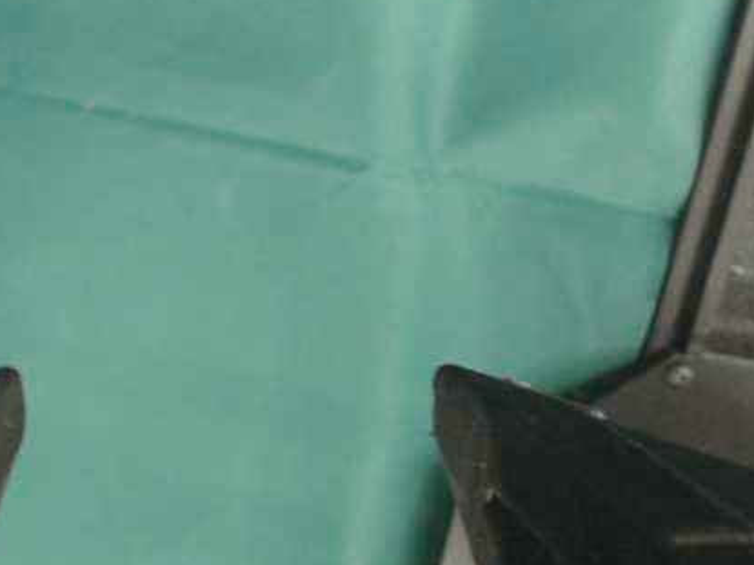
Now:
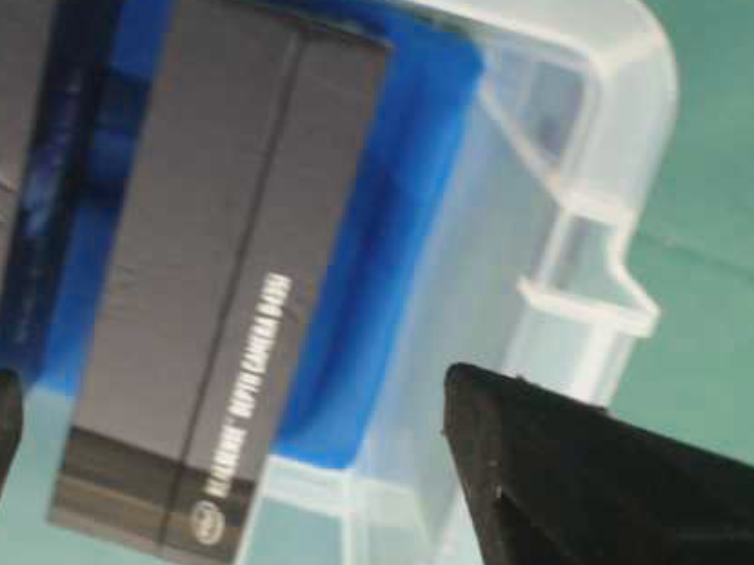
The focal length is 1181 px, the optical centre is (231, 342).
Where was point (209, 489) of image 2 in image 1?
out of view
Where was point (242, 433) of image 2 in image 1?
out of view
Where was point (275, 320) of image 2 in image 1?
out of view
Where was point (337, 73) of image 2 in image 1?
out of view
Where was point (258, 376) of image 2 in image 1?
out of view
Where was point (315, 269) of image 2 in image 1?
out of view
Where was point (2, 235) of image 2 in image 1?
out of view
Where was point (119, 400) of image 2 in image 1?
out of view
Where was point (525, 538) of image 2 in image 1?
on the gripper
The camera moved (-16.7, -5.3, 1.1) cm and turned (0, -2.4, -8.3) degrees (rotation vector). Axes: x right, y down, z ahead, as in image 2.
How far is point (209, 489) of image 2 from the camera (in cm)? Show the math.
In image 1: out of view, so can't triangulate
Depth ≈ 30.7 cm
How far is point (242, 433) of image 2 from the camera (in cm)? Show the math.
In image 1: out of view, so can't triangulate
Depth ≈ 30.2 cm
